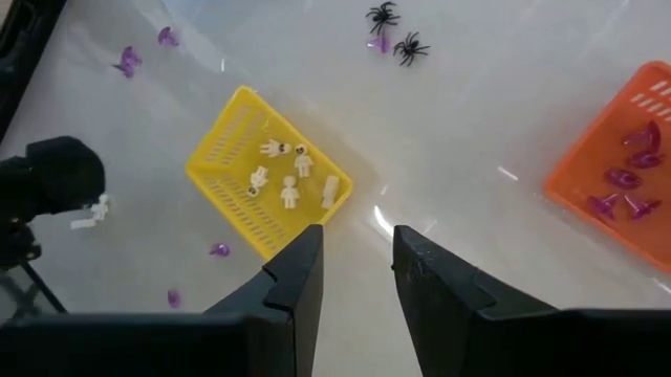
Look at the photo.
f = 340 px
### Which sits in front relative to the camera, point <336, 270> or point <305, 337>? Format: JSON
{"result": "point <305, 337>"}

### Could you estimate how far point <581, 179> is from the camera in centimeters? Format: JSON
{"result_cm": 28.6}

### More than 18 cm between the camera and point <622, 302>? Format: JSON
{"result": true}

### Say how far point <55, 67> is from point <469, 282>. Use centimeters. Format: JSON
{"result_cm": 64.8}

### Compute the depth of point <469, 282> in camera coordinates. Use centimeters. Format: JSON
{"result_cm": 7.0}

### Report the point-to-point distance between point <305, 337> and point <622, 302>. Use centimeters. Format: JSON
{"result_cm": 33.0}

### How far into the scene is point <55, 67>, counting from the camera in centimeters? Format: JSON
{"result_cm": 50.2}

